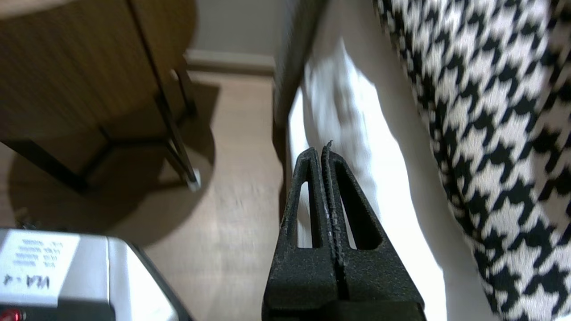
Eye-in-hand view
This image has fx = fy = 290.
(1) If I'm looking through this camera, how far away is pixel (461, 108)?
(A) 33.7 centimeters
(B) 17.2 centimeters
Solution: (B) 17.2 centimeters
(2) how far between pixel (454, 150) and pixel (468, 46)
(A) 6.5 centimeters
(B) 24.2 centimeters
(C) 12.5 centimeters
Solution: (A) 6.5 centimeters
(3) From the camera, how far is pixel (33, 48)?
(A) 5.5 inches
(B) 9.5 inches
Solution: (B) 9.5 inches
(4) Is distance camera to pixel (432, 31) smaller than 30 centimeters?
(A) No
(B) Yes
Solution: (B) Yes
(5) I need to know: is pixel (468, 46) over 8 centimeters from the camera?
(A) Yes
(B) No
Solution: (A) Yes
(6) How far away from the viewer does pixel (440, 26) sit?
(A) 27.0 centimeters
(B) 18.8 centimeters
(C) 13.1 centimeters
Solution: (B) 18.8 centimeters
